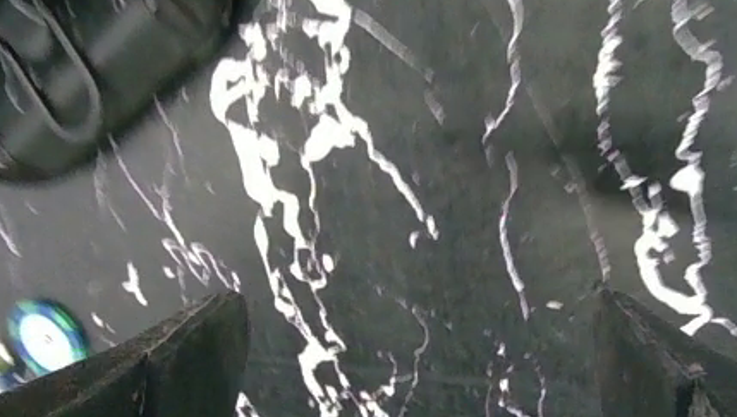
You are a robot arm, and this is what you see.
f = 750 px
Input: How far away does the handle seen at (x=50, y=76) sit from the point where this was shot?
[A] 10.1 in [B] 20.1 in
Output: A
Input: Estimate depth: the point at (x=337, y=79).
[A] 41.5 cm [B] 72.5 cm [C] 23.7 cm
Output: C
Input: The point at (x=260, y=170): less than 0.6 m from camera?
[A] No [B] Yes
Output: B
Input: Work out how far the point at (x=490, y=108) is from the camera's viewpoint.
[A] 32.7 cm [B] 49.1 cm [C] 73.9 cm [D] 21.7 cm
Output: D
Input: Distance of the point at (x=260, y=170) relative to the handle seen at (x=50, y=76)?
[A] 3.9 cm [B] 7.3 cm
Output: B
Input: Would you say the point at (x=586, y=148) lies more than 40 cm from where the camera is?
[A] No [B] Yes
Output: A
